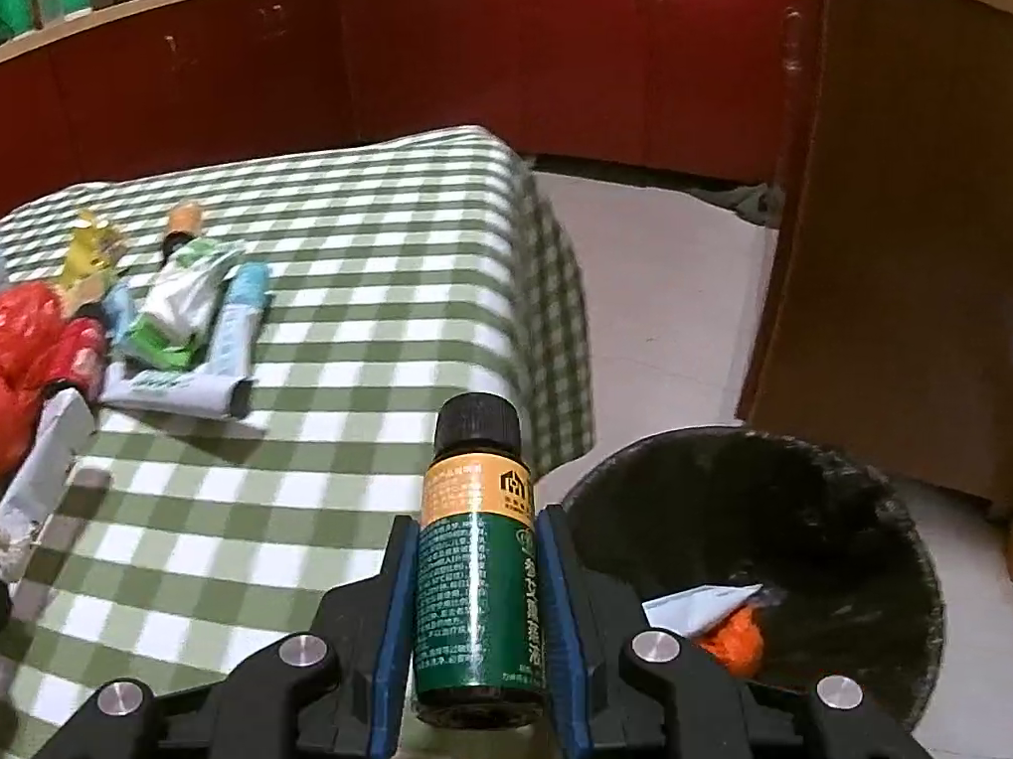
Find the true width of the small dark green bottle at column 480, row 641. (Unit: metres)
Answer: 0.021
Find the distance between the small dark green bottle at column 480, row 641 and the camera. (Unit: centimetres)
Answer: 9.3
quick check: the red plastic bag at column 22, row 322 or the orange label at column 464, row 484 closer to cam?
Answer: orange label
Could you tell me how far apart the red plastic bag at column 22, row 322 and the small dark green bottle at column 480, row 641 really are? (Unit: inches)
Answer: 9.0
